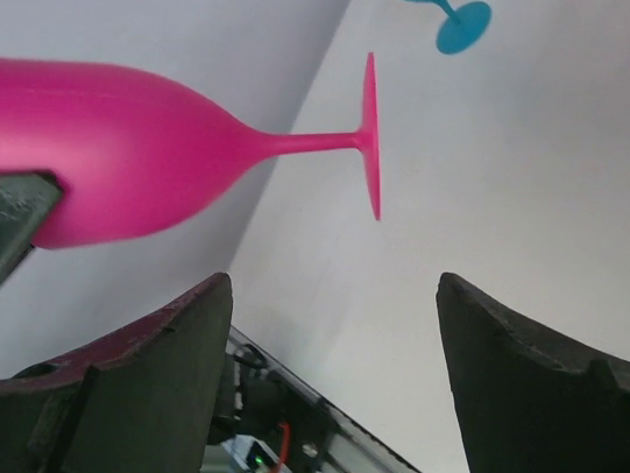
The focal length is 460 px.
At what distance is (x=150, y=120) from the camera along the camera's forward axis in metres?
0.187

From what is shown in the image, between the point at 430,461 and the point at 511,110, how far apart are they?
13.58 inches

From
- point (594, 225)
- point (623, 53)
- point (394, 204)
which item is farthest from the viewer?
point (394, 204)

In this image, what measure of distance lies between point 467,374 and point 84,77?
0.184 metres

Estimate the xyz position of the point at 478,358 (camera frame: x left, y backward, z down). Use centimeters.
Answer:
(-3.8, -10.5, 2.9)

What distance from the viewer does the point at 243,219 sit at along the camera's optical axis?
81.5 cm

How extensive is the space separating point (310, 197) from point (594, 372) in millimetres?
592

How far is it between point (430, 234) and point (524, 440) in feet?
1.318

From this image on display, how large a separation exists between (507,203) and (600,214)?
83 millimetres

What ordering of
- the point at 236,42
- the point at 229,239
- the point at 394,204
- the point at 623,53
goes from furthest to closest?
the point at 229,239, the point at 236,42, the point at 394,204, the point at 623,53

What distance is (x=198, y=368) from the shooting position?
11.2cm

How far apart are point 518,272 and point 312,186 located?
341 mm

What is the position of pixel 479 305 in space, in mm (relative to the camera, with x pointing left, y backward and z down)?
(-40, -109, 17)

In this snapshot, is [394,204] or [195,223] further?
[195,223]

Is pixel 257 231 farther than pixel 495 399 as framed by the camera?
Yes

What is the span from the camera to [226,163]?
20.2 centimetres

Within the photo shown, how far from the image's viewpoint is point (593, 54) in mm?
406

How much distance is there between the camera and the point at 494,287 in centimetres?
39.9

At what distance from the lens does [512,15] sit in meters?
0.495

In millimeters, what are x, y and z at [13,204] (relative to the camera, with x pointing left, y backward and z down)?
(120, -186, -13)

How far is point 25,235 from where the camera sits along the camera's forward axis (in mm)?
193

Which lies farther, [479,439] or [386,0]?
[386,0]

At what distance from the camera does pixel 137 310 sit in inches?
29.20
